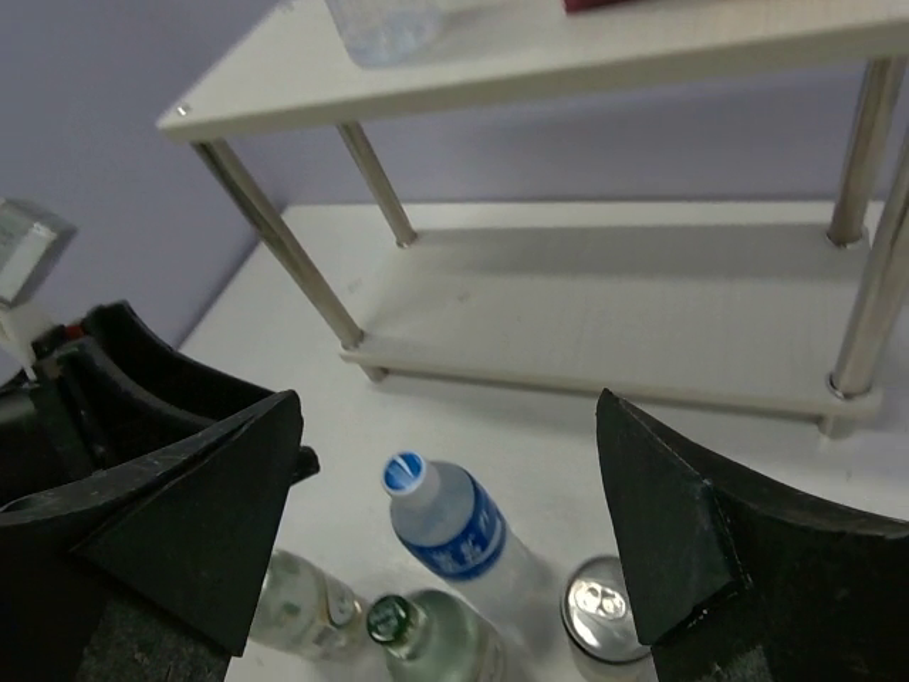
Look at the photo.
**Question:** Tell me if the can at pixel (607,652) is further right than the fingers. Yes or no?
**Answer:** yes

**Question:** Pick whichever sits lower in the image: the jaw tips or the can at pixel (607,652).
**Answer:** the can at pixel (607,652)

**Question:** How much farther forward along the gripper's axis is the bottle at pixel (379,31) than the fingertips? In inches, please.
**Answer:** 10.7 inches

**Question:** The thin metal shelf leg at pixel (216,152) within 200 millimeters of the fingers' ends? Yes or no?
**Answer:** no

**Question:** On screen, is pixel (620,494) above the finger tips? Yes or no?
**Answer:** no

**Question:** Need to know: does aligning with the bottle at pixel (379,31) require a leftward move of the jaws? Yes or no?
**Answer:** yes

